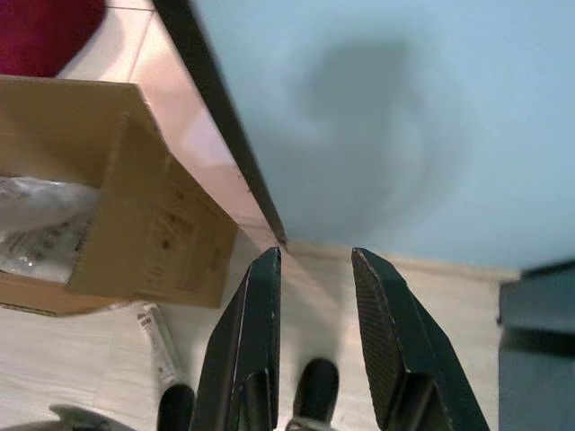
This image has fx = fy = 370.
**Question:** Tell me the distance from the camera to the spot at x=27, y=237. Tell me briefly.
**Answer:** The depth of the spot at x=27, y=237 is 57.3 centimeters.

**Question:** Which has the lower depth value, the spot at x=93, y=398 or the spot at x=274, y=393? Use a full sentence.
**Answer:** Depth-wise, of the spot at x=93, y=398 and the spot at x=274, y=393, the nearer is the spot at x=274, y=393.

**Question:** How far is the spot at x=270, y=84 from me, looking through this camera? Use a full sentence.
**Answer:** The range from the camera to the spot at x=270, y=84 is 25.3 centimeters.

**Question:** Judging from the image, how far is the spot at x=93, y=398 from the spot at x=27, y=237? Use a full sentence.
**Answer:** In the real scene, the spot at x=93, y=398 and the spot at x=27, y=237 are separated by 31.9 centimeters, point to point.

